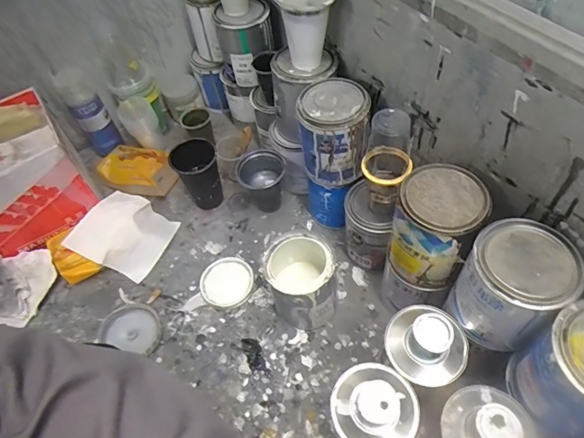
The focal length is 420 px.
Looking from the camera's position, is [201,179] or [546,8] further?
[201,179]

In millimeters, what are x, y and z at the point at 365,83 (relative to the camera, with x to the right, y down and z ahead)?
(117, -216, 666)

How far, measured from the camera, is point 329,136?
0.601 meters

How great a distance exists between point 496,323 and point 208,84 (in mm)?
769

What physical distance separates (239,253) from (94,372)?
53.0 cm

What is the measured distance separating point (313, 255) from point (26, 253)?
54.8 cm

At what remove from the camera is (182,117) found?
0.912m

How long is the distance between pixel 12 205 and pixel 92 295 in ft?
0.691

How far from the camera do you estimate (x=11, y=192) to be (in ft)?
2.369

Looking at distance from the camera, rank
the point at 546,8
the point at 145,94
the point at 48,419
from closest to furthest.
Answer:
the point at 48,419 → the point at 546,8 → the point at 145,94

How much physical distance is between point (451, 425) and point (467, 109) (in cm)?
36.5

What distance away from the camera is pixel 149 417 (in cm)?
27.1

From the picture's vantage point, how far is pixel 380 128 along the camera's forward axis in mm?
526

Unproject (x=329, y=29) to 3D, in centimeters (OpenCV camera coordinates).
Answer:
(6.0, -30.2, 67.0)

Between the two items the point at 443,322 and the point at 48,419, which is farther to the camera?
the point at 443,322

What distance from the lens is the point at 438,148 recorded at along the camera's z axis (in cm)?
58.4

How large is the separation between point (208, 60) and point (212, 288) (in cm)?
50.6

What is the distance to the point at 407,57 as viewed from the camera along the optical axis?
0.547 m

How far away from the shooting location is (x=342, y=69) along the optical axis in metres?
0.700

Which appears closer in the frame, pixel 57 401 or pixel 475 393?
pixel 57 401

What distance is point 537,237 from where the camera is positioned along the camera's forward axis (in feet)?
1.496

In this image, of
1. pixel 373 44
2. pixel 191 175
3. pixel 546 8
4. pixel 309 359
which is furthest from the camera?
pixel 191 175

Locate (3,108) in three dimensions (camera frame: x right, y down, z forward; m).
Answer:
(-0.554, -0.211, 0.806)
